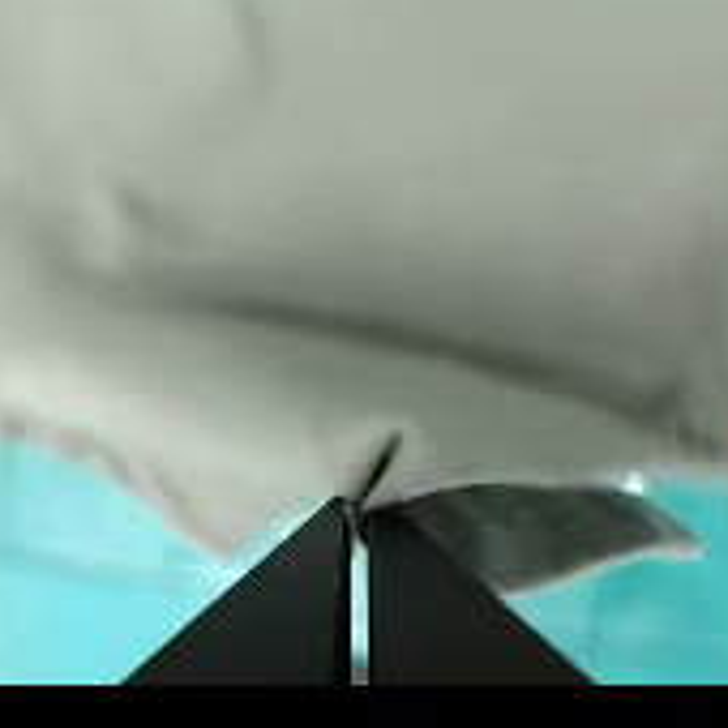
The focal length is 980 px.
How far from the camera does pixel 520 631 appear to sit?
0.115 metres

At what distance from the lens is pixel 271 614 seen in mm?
119

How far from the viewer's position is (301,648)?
0.111 m

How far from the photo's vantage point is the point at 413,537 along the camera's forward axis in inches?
5.75

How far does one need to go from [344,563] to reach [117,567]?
228 mm

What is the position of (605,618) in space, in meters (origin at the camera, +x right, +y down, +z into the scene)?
(0.075, 0.080, 0.310)

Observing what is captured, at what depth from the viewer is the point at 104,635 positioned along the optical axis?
1.179ft

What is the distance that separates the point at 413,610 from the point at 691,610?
209 millimetres

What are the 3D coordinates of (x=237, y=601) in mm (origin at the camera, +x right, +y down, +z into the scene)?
(-16, 30, 123)

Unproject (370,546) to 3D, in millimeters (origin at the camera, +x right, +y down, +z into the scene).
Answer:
(1, 27, 143)

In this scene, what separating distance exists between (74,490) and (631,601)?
0.617ft

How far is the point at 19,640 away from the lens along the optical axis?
37.2 centimetres

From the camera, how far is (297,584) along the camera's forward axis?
0.128 meters

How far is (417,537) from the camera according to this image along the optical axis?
146mm

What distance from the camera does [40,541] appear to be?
35.2 cm
